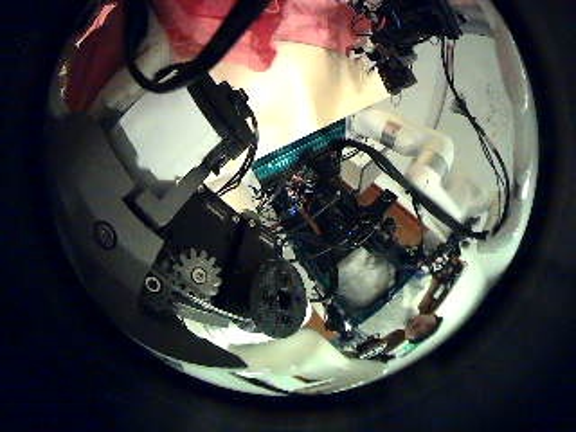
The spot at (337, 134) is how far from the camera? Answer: ~43.6 centimetres
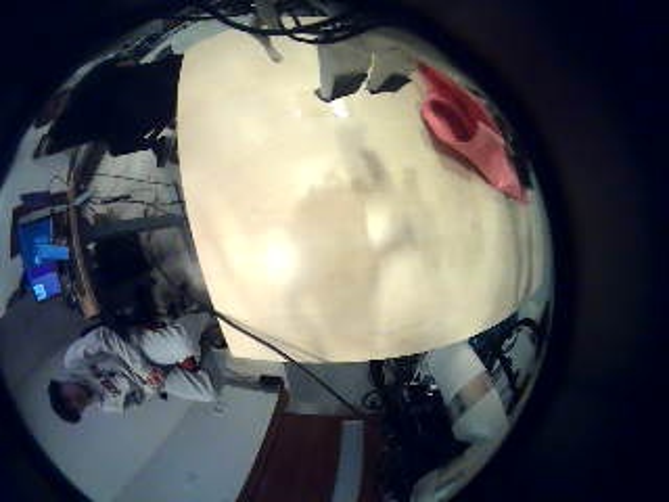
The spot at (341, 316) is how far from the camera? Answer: ~18.9 centimetres
